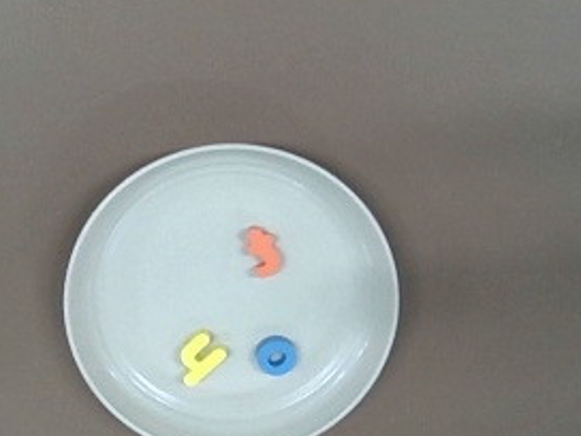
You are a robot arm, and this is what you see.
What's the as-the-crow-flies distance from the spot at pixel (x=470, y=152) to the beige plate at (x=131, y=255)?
about 212 millimetres
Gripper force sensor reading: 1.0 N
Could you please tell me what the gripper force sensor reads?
It reads 1.0 N.
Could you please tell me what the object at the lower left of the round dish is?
It is a yellow piece shaped like the letter y.
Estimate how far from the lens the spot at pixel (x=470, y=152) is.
about 501 millimetres
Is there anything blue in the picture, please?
Yes, there is.
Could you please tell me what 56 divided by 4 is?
It is 14.
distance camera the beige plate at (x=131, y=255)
about 493 millimetres
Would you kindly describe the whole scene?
A round, pale plate sits on a plain grey-brown surface. On it are three small coloured pieces: an orange curvy one near the middle, a yellow y-shaped one and a blue ring-shaped one closer to the bottom.
